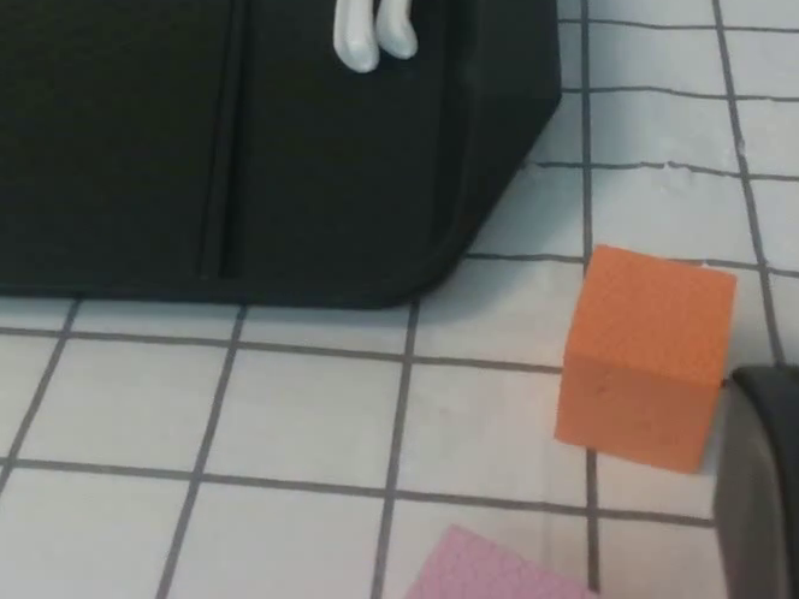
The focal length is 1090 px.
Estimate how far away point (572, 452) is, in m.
0.26
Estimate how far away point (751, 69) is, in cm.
36.6
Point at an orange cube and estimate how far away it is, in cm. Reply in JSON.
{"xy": [645, 356], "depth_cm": 23.5}
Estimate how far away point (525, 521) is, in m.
0.25
